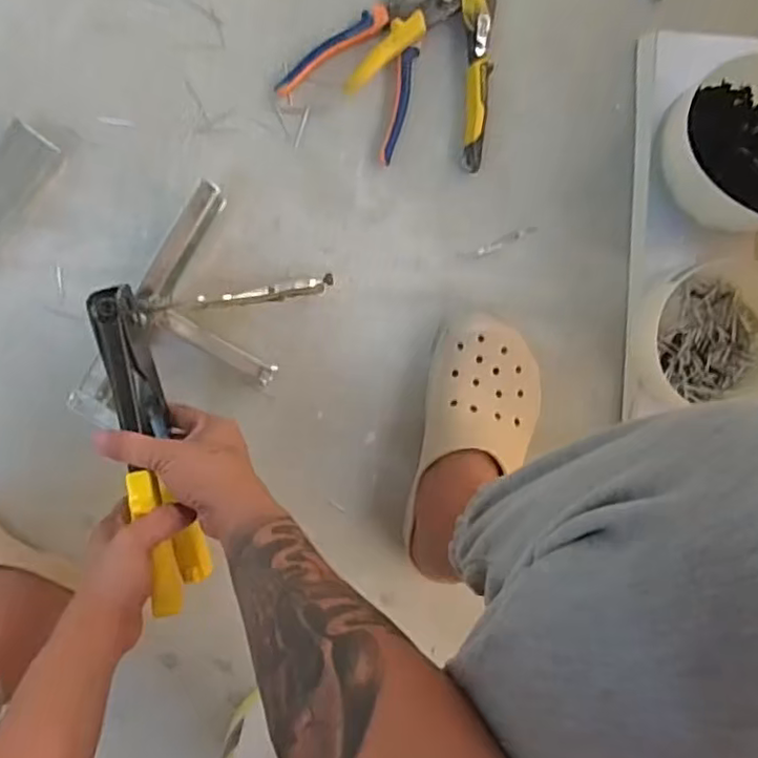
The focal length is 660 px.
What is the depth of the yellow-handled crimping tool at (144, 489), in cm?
51.5
